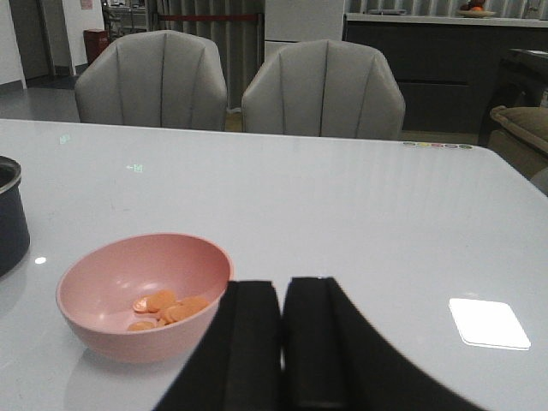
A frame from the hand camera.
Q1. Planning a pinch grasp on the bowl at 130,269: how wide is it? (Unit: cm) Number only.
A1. 12.6

